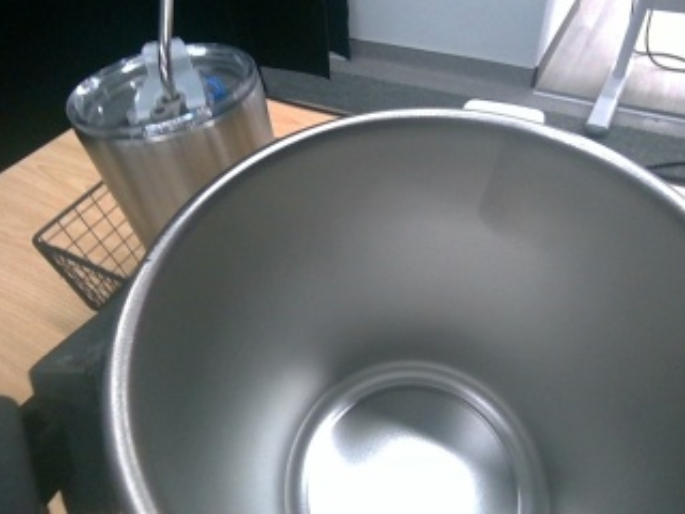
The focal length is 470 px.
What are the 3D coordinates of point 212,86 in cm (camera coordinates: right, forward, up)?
(-5.9, 21.7, 7.8)

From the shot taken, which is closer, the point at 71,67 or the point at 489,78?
the point at 71,67

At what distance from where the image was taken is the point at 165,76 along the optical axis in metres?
0.219

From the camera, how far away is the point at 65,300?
365 mm

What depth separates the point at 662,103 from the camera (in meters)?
1.498

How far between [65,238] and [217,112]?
0.916ft

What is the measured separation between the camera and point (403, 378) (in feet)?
0.401

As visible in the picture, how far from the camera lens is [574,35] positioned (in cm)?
186.0

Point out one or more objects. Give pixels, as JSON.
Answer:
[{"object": "steel cup", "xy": [459, 322]}]

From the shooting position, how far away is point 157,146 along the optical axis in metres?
0.202

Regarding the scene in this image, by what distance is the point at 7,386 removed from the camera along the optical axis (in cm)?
31.9

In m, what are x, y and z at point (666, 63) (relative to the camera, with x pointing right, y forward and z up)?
(1.229, 1.663, 0.735)

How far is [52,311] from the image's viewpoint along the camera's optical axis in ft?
1.176

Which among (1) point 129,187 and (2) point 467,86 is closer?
(1) point 129,187

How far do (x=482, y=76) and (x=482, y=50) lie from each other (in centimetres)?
9.2

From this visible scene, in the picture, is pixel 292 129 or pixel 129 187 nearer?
pixel 129 187

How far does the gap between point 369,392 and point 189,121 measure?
5.58 inches

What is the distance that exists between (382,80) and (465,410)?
188.4cm
